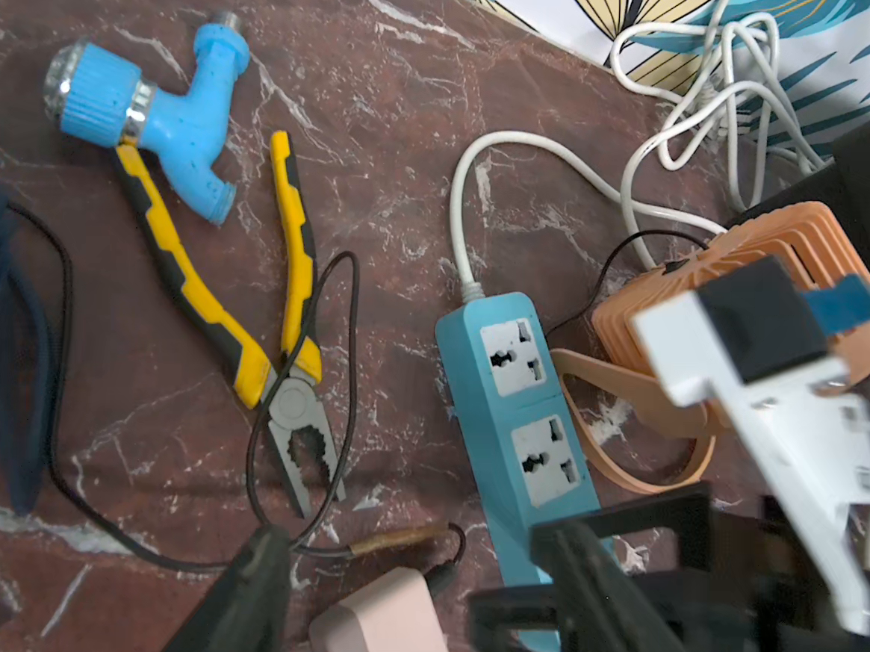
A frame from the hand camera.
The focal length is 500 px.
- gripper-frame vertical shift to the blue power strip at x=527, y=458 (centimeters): down by 10.9
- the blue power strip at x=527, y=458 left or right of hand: right
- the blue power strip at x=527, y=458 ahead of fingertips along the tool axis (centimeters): 12.0
